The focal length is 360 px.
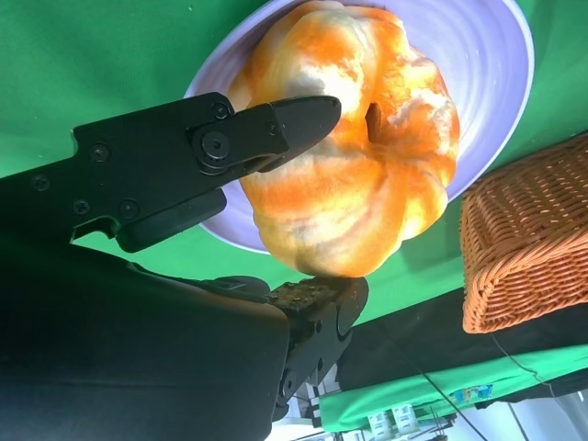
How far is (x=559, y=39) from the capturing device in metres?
0.191

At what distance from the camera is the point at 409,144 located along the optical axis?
0.129m

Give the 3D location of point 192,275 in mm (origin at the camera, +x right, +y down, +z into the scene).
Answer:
(-89, 47, 304)

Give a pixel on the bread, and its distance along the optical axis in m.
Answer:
[367,157], 0.115 m

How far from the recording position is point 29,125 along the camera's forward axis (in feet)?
0.551

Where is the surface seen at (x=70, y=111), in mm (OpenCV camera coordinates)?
(-107, -51, 167)

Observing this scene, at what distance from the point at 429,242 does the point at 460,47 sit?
22.7 centimetres

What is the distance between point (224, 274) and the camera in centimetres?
31.3

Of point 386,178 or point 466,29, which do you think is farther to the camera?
point 466,29

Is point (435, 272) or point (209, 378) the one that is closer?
point (209, 378)

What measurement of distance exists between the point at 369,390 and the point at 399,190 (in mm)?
782

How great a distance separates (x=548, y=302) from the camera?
13.74 inches

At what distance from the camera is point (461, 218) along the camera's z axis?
12.05 inches

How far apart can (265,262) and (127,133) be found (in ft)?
0.803

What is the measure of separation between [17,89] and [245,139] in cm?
13.5

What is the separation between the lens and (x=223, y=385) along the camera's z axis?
66 millimetres

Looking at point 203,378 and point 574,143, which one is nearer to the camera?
point 203,378

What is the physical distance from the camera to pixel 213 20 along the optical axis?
0.149 meters
